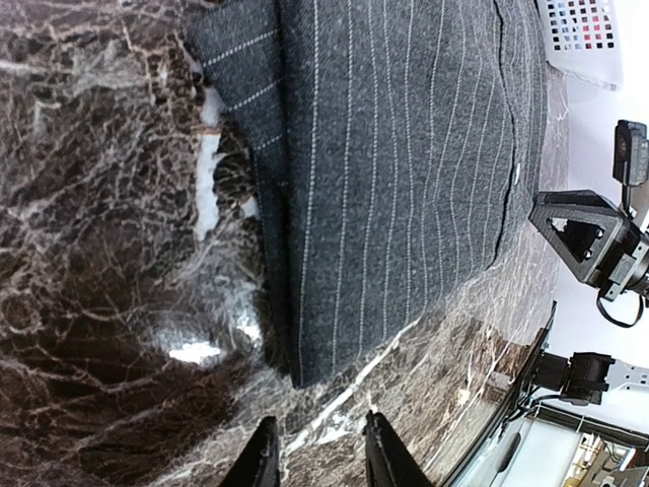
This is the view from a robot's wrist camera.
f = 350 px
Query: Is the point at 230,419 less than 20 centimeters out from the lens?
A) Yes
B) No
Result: A)
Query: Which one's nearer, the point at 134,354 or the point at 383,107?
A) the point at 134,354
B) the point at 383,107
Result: A)
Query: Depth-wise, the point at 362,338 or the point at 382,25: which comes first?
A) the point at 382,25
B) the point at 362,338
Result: A)
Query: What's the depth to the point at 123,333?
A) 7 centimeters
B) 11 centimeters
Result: A)
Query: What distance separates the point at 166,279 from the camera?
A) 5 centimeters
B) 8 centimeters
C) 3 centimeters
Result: B)
